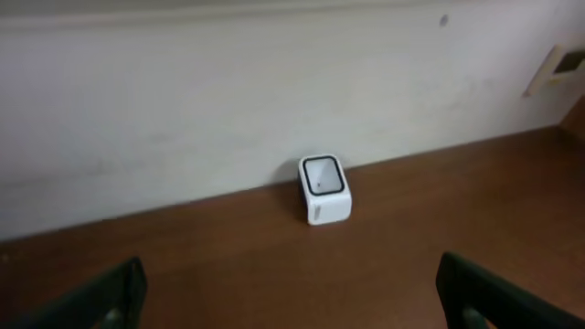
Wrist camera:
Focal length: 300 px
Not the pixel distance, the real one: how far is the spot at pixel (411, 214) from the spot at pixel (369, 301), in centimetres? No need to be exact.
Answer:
22
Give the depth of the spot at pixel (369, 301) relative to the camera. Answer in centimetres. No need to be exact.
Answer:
49
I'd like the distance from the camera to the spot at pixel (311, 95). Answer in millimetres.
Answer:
561
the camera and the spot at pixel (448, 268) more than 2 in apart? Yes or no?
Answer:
Yes.
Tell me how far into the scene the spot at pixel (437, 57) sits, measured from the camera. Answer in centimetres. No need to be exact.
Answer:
59
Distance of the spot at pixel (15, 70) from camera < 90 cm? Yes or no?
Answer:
Yes.
